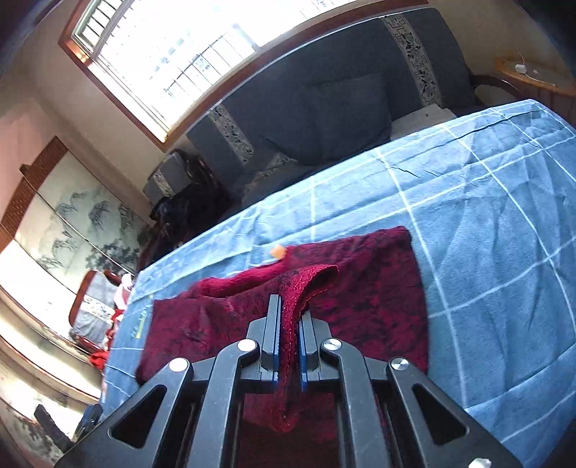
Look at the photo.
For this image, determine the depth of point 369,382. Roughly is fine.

0.06 metres.

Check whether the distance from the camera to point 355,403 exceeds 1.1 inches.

Yes.

